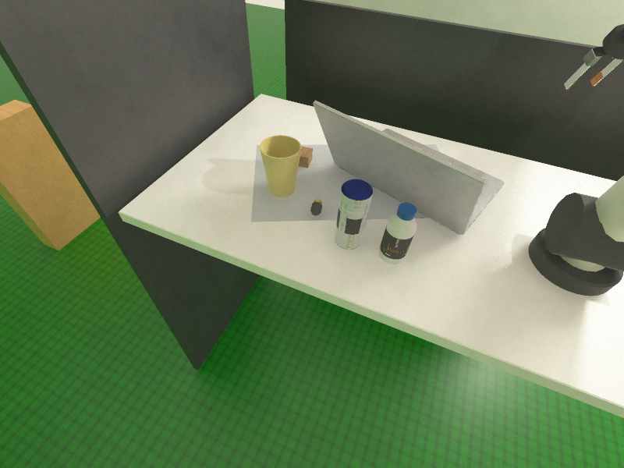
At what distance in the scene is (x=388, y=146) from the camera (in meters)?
0.565

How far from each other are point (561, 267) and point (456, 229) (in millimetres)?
182

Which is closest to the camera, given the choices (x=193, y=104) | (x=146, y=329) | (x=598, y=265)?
(x=598, y=265)

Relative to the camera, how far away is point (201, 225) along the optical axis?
2.161 ft

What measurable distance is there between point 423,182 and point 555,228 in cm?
25.1

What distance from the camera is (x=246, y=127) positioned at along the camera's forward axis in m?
0.910

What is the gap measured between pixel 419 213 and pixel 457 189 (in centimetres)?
17.5

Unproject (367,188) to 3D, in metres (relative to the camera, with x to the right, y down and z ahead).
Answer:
(0.093, -0.076, 0.547)

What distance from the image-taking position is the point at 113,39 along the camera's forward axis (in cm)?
58.4

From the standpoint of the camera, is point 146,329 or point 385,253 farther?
point 146,329

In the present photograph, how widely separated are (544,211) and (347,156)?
45.3 centimetres

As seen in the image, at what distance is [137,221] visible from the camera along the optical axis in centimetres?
66.8

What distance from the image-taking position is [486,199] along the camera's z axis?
0.728 m

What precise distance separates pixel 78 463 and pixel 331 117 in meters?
1.410

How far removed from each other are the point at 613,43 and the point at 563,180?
291mm

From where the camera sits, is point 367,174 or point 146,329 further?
point 146,329

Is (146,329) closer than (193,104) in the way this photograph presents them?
No

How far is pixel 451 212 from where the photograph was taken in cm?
61.5

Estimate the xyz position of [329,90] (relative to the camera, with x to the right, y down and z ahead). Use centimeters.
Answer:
(6.2, -50.8, 116.2)

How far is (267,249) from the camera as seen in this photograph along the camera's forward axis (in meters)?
0.624

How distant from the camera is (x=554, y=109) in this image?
935 millimetres

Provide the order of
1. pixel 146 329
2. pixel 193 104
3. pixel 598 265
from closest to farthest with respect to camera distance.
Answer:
pixel 598 265, pixel 193 104, pixel 146 329

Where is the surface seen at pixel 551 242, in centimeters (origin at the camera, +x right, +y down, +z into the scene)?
(43.1, 1.5, 59.3)
